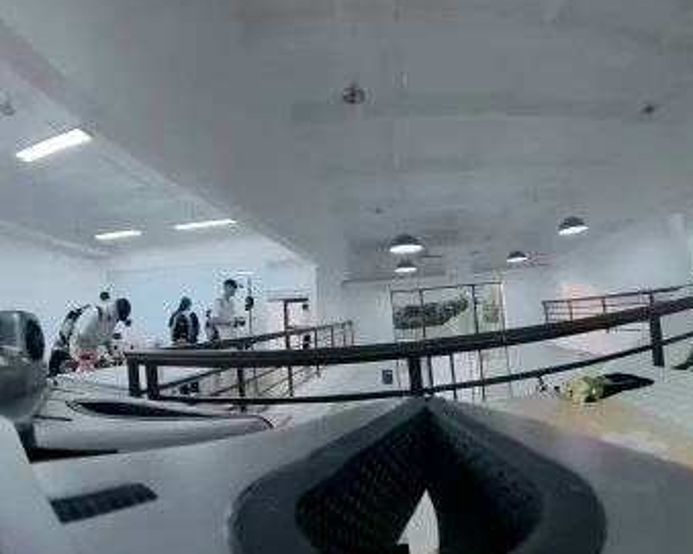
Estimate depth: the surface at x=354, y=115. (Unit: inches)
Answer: That's 145.6 inches.
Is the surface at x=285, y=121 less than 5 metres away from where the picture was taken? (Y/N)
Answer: Y.
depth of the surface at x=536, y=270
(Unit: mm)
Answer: It's 6548 millimetres away.
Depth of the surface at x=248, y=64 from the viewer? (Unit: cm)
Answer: Roughly 269.0 centimetres from the viewpoint.
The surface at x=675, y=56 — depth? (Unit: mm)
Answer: 1660 millimetres.
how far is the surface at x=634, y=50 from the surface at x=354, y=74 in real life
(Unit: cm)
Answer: Roughly 317.5 centimetres in a straight line.
